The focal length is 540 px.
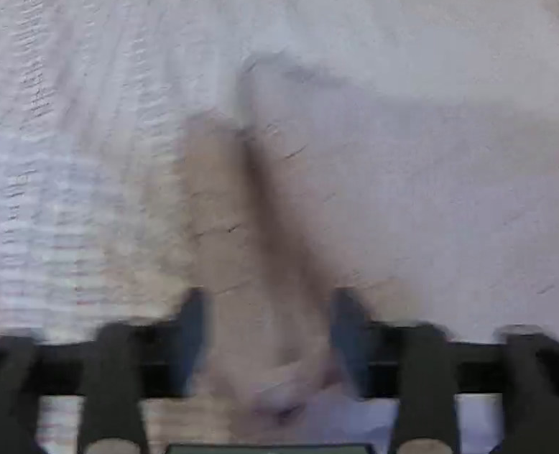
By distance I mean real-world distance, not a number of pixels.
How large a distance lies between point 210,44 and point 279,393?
270 millimetres

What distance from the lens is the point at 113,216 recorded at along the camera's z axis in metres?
0.245

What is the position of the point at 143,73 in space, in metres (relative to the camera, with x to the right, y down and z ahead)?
(-0.088, -0.098, 0.327)

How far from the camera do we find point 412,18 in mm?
513

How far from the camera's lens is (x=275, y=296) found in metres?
0.221

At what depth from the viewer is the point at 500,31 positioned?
1.848ft

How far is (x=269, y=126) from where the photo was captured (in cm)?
28.3

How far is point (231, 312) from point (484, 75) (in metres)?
0.378

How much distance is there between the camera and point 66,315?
8.10 inches

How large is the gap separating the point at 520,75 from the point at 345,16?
0.633 ft

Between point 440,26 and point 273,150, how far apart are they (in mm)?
345

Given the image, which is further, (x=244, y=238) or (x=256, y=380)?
(x=244, y=238)

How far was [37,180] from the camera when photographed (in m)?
0.245

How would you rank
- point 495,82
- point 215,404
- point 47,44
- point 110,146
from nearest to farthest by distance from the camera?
point 215,404
point 110,146
point 47,44
point 495,82

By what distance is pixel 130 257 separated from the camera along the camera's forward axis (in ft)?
0.765

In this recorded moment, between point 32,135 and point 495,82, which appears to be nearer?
point 32,135

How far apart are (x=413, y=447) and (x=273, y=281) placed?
0.162 meters

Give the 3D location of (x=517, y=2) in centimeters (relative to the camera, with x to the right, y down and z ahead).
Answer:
(34.8, -31.7, 67.0)

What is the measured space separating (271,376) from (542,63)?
20.25 inches

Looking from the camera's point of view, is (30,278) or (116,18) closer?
(30,278)

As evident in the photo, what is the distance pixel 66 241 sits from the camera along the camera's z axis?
0.229 metres

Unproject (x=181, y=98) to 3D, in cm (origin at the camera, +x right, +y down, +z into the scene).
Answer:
(-6.0, -7.9, 31.9)

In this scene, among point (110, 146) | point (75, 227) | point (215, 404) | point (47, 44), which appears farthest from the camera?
point (47, 44)
